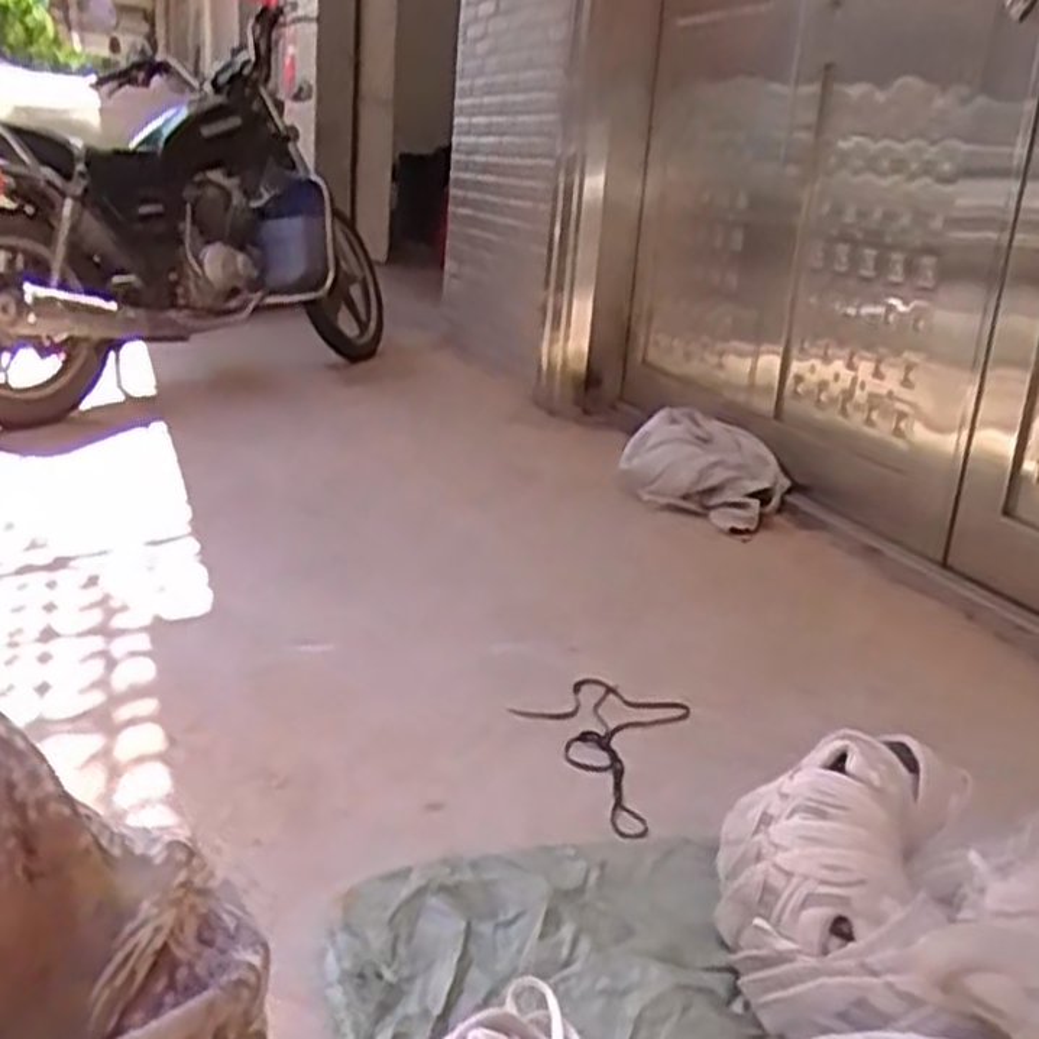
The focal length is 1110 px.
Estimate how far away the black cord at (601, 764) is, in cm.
145.7
